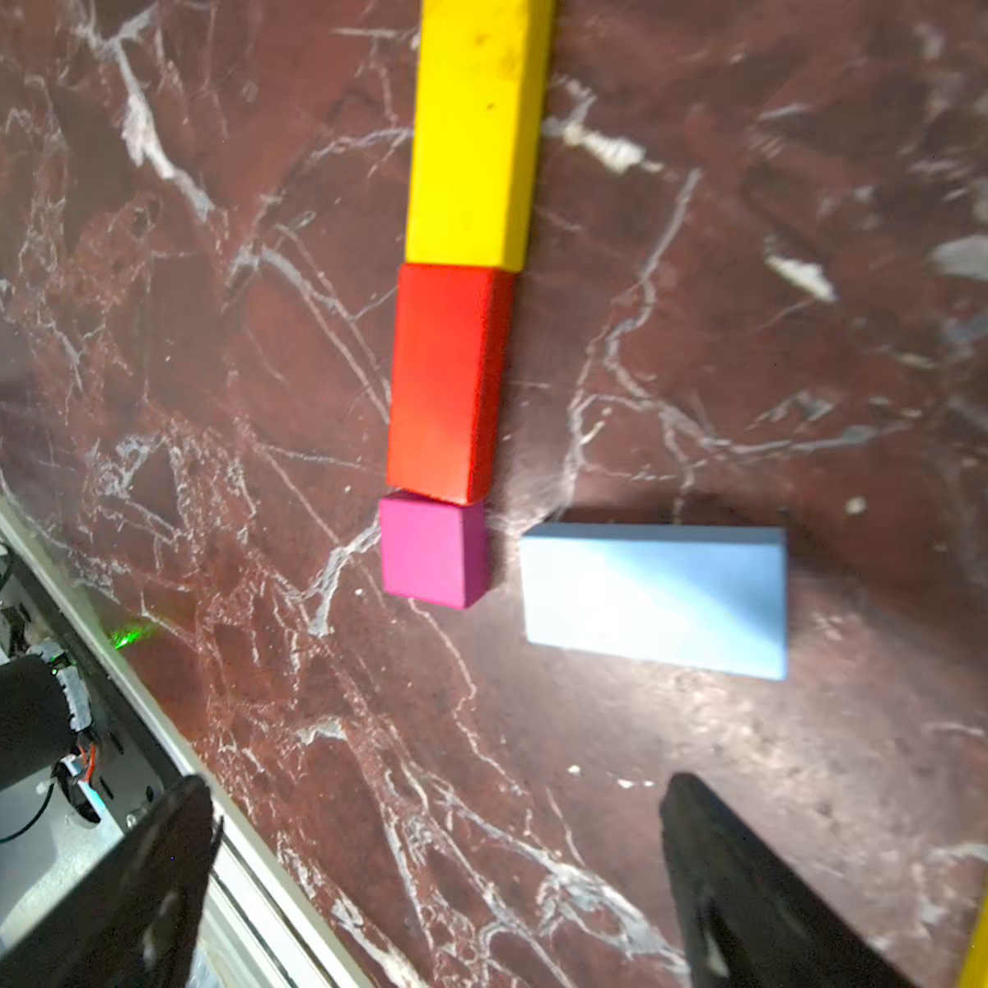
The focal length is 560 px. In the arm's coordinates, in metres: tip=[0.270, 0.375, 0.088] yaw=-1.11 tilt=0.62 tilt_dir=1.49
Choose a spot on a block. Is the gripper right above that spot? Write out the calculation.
Block: pixel (654, 598)
Spot straight below the gripper: (563, 655)
Error right in the picture ≈ 0.022 m
Error up in the picture ≈ 0.020 m
Picture right, in the arm's axes = (cos(yaw), sin(yaw)) = (cos(-1.11), sin(-1.11)) = (0.445, -0.896)
Picture up, in the arm's axes = (-sin(yaw), cos(yaw)) = (0.896, 0.445)
Move = error right · picture right + error up · picture up = 0.022 · (0.445, -0.896) + 0.020 · (0.896, 0.445) = (0.028, -0.011) m
New position = tip + move = (0.270, 0.375) + (0.028, -0.011) = (0.298, 0.364) m
Length of the move = √(0.028² + (-0.011)²) = 0.030 m
Lined up (within 0.02 m)? 0.030 ≥ 0.02, so no
